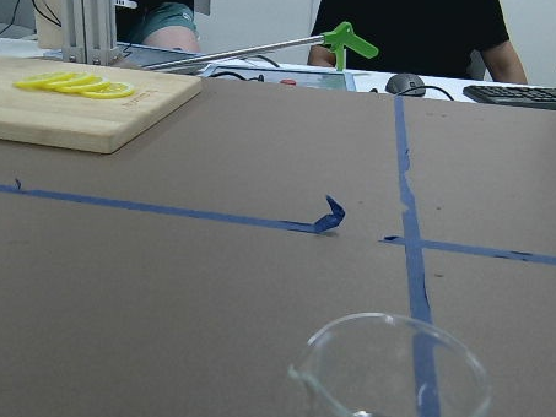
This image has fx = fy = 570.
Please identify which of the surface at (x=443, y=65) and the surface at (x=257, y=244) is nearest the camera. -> surface at (x=257, y=244)
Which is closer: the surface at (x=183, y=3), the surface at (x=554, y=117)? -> surface at (x=554, y=117)
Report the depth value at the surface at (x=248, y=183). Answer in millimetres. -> 426
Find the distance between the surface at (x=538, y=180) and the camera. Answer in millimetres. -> 473
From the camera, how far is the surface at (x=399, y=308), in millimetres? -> 291
